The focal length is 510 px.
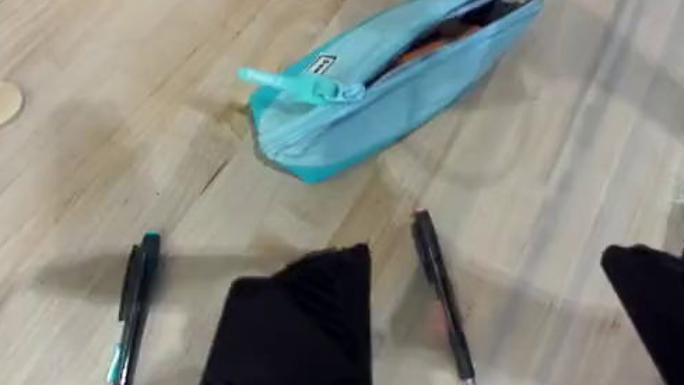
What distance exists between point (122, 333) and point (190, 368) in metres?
0.046

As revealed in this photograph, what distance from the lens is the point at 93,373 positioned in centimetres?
30.4

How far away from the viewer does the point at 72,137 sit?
1.103 ft

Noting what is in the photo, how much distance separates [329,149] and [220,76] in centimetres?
10.4

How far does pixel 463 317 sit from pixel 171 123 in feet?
0.826

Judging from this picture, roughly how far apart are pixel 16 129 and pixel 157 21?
0.382ft

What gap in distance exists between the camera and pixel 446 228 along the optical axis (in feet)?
1.292

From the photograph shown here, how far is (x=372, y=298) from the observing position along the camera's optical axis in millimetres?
361

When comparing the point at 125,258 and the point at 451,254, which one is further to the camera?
the point at 451,254

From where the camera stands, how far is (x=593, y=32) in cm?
49.5

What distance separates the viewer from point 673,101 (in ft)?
1.654

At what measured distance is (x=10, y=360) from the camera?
0.295 meters

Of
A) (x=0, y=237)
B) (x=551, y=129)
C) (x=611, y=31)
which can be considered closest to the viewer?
(x=0, y=237)

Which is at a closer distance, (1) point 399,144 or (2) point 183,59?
(2) point 183,59

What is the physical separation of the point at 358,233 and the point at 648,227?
0.924 ft

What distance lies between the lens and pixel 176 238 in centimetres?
33.7

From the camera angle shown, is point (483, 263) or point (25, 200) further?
point (483, 263)

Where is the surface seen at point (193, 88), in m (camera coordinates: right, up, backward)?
(-0.103, 0.072, -0.367)

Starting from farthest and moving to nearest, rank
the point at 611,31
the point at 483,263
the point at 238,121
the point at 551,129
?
the point at 611,31, the point at 551,129, the point at 483,263, the point at 238,121

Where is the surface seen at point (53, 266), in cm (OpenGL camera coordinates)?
(-17.2, -4.5, -31.4)

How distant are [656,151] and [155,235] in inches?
17.85

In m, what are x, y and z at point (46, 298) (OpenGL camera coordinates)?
(-0.173, -0.063, -0.308)

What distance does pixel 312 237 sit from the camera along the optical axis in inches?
14.23
